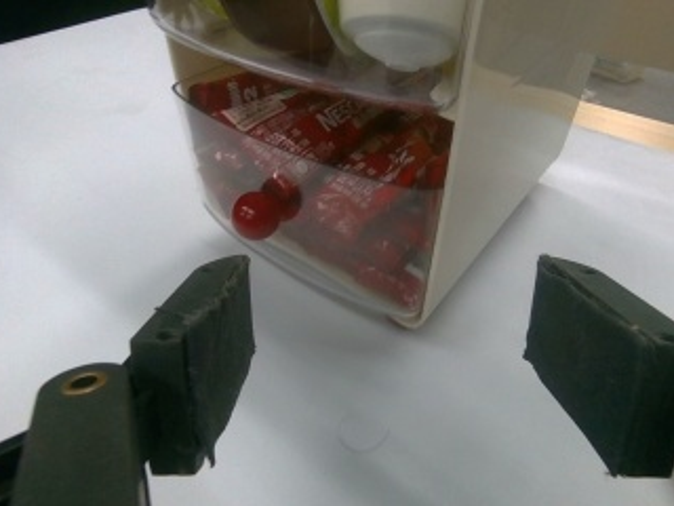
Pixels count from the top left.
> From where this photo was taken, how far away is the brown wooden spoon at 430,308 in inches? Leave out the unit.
No brown wooden spoon visible
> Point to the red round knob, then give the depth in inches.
255,213, 6.3 inches
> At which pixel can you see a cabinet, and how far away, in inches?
491,159, 6.1 inches
